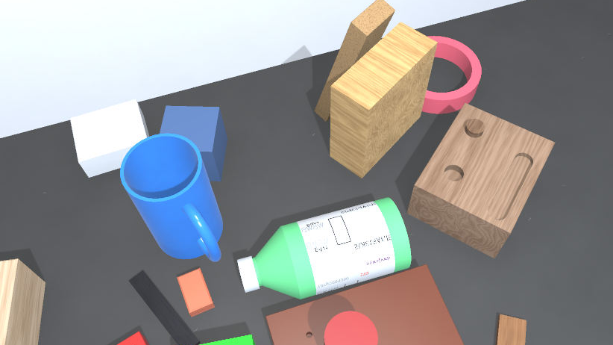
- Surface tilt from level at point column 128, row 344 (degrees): 1
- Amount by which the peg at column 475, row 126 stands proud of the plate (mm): 7
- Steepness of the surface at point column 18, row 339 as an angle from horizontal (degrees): 90
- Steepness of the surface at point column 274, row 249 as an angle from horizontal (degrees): 37
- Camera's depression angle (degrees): 58
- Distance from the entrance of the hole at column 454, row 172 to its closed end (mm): 9
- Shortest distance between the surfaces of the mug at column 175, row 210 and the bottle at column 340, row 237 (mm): 15
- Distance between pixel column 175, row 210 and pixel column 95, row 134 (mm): 181
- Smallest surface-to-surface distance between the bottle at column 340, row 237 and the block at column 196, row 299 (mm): 32
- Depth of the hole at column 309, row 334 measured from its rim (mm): 7
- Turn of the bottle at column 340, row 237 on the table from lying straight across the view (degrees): 16
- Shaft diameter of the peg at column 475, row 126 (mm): 18
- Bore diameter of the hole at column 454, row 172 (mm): 18
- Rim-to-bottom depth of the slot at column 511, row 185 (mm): 5
